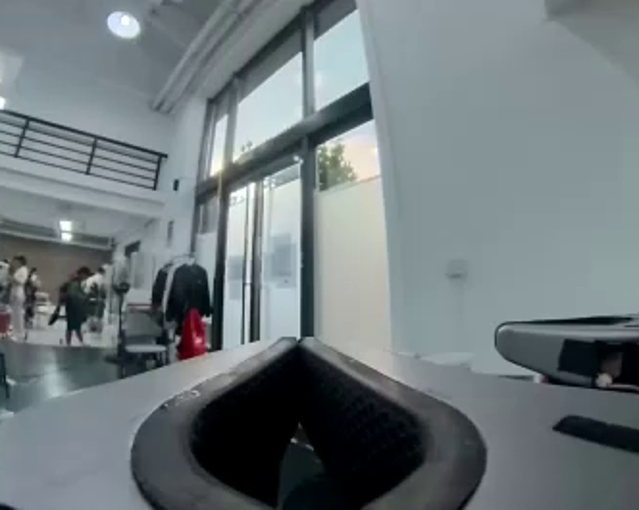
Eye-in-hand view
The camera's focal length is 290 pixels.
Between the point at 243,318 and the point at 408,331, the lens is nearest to the point at 408,331.
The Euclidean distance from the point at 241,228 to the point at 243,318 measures 1.01 m.
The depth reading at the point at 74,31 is 3.17 m.
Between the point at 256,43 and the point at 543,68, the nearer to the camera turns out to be the point at 543,68.
